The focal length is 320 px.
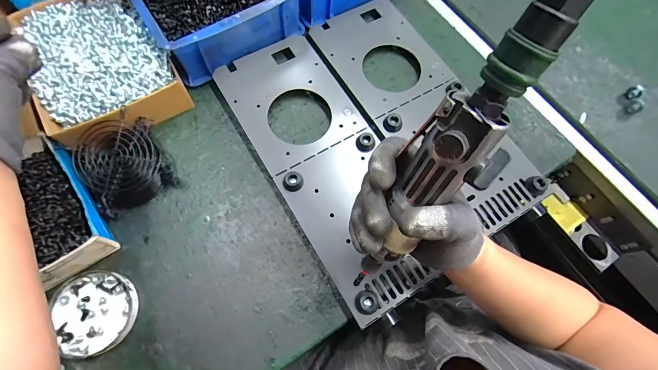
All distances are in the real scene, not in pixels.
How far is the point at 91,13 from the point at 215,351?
469 millimetres

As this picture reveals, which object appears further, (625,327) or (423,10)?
(423,10)

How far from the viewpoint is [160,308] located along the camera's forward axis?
362 mm

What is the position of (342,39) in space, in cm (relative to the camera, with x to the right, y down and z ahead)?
(2.1, -22.2, 49.3)

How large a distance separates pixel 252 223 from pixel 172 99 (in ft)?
0.628

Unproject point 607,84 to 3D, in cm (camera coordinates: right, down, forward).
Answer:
(43.2, -15.6, 50.1)

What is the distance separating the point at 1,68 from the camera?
10.08 inches

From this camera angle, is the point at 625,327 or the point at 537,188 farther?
the point at 537,188

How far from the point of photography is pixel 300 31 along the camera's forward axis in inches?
19.66

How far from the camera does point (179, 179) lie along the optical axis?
16.41 inches

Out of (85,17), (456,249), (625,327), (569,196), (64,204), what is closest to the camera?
(456,249)

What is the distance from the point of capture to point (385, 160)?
9.06 inches

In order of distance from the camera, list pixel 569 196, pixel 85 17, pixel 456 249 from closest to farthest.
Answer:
pixel 456 249 → pixel 85 17 → pixel 569 196

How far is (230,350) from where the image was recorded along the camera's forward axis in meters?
0.353

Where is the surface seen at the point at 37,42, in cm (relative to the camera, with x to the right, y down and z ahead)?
(-37.8, -18.4, 41.9)

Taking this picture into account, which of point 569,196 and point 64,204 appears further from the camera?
point 569,196

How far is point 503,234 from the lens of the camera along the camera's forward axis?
0.651 m

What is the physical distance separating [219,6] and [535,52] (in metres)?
0.466

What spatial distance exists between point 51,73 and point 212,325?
37.2cm

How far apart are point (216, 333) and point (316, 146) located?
9.89 inches

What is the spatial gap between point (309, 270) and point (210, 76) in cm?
30.7

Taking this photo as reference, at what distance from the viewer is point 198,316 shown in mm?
362

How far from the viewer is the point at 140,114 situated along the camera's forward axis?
40.1cm
